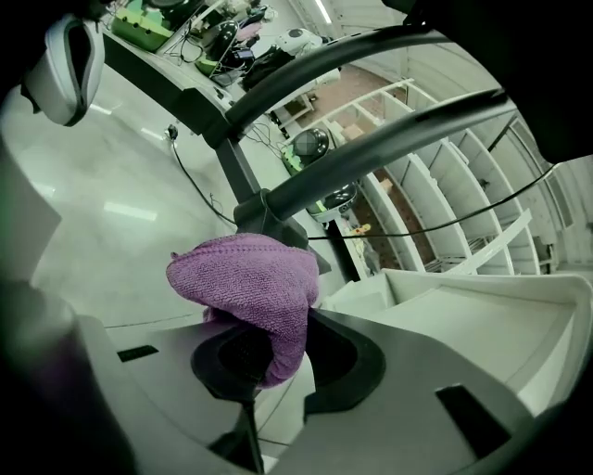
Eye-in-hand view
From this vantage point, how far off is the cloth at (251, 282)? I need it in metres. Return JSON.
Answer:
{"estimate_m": 0.07}
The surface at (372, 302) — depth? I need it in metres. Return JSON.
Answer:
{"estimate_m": 0.45}
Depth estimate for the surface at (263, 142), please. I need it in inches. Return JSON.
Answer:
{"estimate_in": 34}
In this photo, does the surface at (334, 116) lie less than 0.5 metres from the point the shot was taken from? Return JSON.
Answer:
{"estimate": false}
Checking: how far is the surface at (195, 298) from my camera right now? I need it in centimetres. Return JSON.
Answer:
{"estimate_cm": 7}
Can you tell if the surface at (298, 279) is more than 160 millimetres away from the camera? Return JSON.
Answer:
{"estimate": false}
